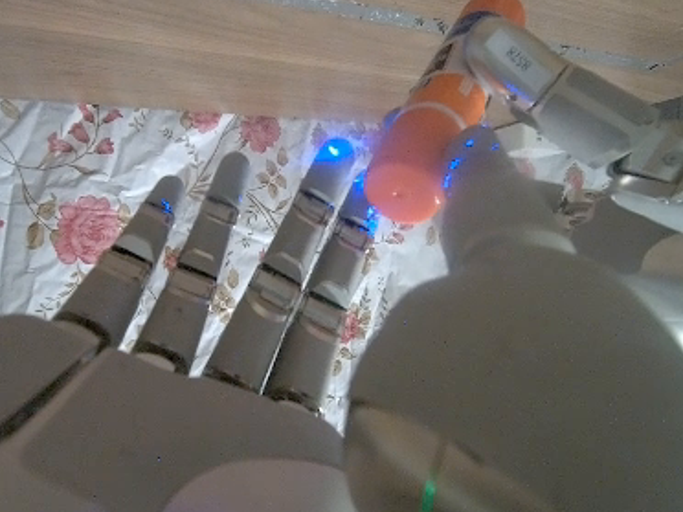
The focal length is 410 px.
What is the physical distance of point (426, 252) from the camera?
722 mm

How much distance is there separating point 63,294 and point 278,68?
34.8 cm

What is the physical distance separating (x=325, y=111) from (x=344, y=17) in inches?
9.66

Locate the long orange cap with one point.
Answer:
(419, 136)

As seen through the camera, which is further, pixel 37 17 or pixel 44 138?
pixel 44 138

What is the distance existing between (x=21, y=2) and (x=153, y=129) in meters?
0.239

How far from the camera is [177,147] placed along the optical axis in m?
0.520

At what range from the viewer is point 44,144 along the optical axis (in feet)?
1.422

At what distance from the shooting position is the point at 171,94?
46.4 centimetres

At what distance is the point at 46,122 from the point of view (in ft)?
1.427

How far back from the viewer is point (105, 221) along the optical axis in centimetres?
46.8

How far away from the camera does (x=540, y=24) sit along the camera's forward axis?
0.437 meters

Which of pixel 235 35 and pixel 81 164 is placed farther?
pixel 81 164

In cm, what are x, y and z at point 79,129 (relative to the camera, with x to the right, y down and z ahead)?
(-31.8, -14.4, 45.5)

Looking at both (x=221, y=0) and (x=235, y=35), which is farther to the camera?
(x=235, y=35)

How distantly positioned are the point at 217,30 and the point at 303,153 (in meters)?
0.282

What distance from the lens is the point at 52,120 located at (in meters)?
0.438

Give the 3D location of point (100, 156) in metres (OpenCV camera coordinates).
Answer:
(-0.299, -0.115, 0.466)
